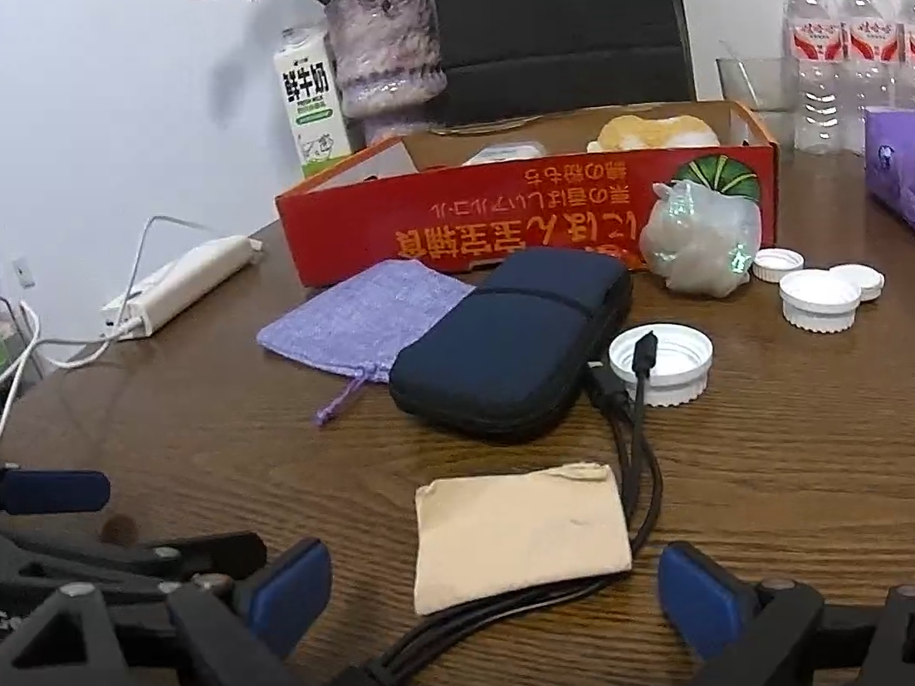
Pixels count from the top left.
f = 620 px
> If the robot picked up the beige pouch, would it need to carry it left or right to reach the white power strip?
Left
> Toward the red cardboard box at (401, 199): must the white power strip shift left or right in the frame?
Right
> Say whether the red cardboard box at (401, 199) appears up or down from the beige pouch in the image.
Up
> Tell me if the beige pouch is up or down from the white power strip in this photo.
Down
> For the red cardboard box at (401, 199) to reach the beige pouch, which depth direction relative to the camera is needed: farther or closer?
Closer
